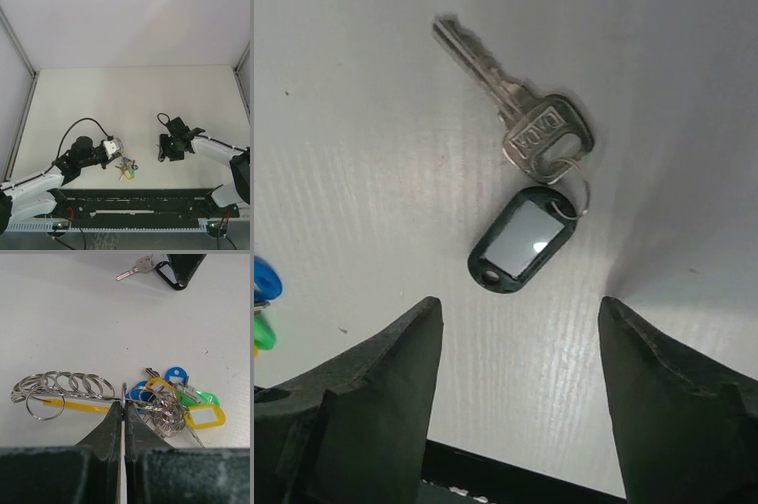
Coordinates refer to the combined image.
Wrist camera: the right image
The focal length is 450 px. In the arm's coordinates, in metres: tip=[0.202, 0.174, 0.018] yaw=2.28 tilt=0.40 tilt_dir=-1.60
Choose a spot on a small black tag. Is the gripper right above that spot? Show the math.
Small black tag: at (522, 239)
Going straight down, the gripper lands at: (526, 289)
Gap right in the image: about -0.002 m
Gap up in the image: about 0.019 m
Image right, in the arm's axes = (cos(yaw), sin(yaw)) = (cos(2.28), sin(2.28)) = (-0.651, 0.759)
Image up, in the arm's axes = (-sin(yaw), cos(yaw)) = (-0.759, -0.651)
Move = gap right * image right + gap up * image up = -0.002 * (-0.651, 0.759) + 0.019 * (-0.759, -0.651) = (-0.013, -0.014) m
New position = tip + move = (0.202, 0.174) + (-0.013, -0.014) = (0.189, 0.160) m
Distance to move = sqrt((-0.013)^2 + (-0.014)^2) = 0.019 m
Lined up (within 0.02 m)? 0.019 < 0.02, so yes
